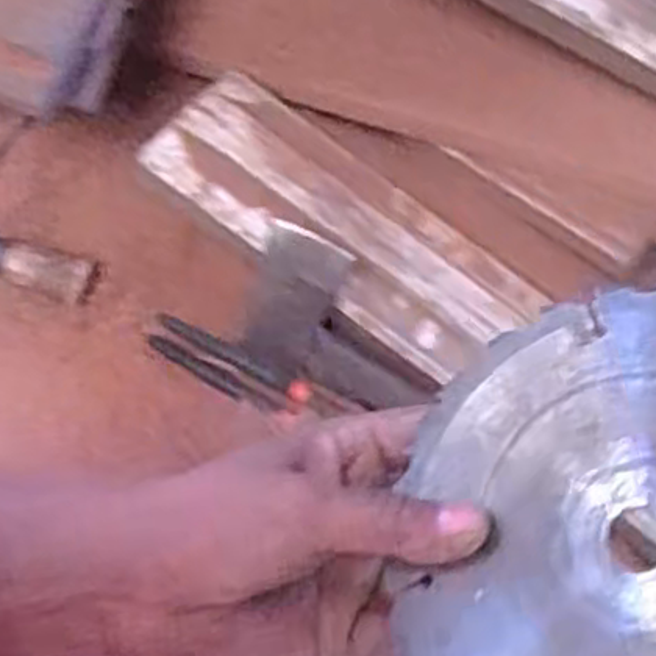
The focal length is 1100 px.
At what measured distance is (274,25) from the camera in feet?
3.11

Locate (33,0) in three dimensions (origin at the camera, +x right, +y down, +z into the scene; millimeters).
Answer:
(-213, -238, 810)

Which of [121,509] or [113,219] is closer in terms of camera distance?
[121,509]

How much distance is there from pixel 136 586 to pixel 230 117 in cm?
59.6

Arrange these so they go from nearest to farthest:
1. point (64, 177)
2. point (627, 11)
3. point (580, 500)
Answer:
point (580, 500)
point (627, 11)
point (64, 177)

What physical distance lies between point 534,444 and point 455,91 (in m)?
0.60

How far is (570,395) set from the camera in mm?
366

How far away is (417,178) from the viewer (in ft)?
3.20

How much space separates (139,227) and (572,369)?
609mm

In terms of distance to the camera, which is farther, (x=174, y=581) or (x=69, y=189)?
(x=69, y=189)

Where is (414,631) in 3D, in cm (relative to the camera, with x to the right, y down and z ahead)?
(2.8, 9.8, 35.8)

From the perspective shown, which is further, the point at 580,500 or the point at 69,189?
the point at 69,189

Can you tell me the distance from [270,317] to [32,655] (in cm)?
53.4

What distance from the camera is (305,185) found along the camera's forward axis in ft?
2.95

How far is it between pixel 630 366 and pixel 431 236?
0.56m

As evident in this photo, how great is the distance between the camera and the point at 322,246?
0.86 meters

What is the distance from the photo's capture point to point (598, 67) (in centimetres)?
84.3

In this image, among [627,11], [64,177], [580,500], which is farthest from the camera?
[64,177]

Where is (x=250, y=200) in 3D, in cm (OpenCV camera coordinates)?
(-6.1, -10.2, 88.1)

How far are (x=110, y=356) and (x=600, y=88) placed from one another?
0.44 metres

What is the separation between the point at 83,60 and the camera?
85.1cm

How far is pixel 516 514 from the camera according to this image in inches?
14.09

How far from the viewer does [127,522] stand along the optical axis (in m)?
0.37
